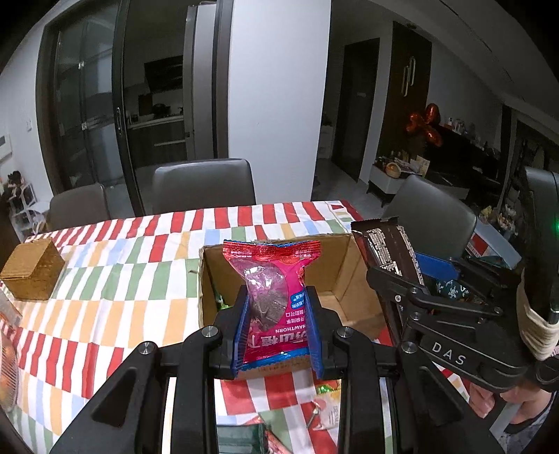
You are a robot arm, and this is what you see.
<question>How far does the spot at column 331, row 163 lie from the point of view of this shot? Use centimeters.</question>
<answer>333.7 cm</answer>
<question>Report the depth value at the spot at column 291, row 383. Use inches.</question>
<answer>10.6 in</answer>
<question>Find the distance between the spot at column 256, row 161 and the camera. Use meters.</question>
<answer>1.335 m</answer>
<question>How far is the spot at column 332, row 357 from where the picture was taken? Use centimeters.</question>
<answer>7.0 cm</answer>
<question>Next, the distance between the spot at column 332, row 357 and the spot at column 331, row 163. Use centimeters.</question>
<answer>361.6 cm</answer>
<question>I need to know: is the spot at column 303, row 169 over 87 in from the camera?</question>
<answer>nope</answer>
